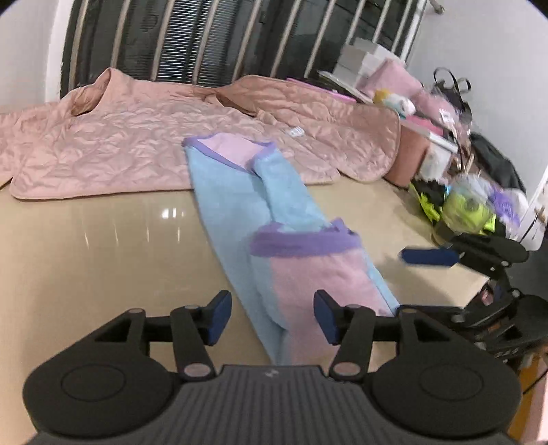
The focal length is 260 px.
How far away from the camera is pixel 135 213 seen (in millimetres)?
233

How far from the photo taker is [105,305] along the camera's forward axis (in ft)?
0.494

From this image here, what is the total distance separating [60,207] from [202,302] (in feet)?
0.636

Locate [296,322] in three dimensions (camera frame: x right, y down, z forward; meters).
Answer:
(0.016, 0.063, 0.172)

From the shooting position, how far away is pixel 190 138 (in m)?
0.362

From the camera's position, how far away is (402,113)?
0.540 m

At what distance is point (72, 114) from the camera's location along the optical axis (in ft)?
1.328

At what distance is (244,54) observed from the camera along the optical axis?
684 mm

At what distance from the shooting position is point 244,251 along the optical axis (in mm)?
225

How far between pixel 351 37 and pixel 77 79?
3.289 ft

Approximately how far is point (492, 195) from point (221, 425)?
78.0 centimetres

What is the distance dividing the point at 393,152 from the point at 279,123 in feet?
0.908

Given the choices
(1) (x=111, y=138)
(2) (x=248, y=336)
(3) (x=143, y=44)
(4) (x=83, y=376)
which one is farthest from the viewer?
(3) (x=143, y=44)

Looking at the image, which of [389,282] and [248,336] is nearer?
[248,336]

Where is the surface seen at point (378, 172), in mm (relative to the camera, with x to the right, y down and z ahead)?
(227, -129, 510)

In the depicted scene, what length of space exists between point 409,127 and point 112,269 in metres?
0.590

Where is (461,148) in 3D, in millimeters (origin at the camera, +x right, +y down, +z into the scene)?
(623, -278, 650)

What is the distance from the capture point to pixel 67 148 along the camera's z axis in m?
0.280

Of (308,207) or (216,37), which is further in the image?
(216,37)

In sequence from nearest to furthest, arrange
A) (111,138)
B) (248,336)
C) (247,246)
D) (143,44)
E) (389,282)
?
1. (248,336)
2. (247,246)
3. (389,282)
4. (111,138)
5. (143,44)

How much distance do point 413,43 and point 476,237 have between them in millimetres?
1291

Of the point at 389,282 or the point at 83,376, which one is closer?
the point at 83,376

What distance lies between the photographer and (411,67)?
3.073 feet
